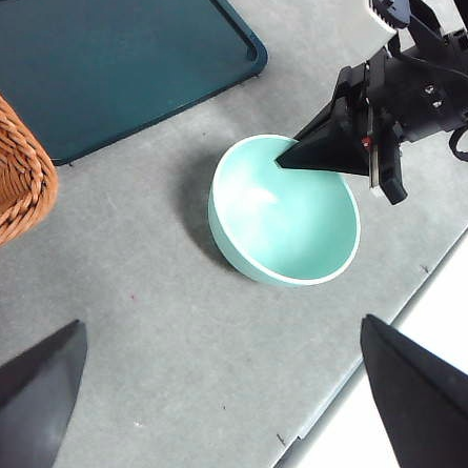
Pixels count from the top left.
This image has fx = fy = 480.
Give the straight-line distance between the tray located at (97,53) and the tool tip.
Roughly 347 millimeters.

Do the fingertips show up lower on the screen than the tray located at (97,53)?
Yes.

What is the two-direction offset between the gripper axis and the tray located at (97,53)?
Left: 110 millimeters / up: 58 millimeters.

